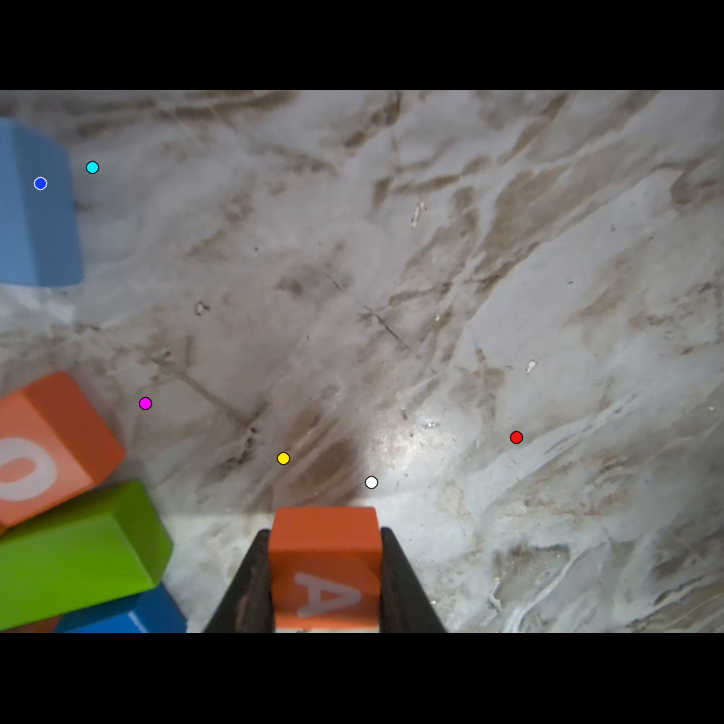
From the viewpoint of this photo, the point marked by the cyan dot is 6.8 centimeters away.
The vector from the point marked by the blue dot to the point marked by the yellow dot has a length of 8.7 centimeters.
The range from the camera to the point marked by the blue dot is 5.9 centimeters.
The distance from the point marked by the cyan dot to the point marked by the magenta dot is 5.8 centimeters.
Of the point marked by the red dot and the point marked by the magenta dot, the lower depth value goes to the point marked by the magenta dot.
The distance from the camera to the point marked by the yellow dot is 9.8 centimeters.
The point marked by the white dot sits 10.7 centimeters from the camera.
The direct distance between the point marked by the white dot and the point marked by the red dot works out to 5.4 centimeters.
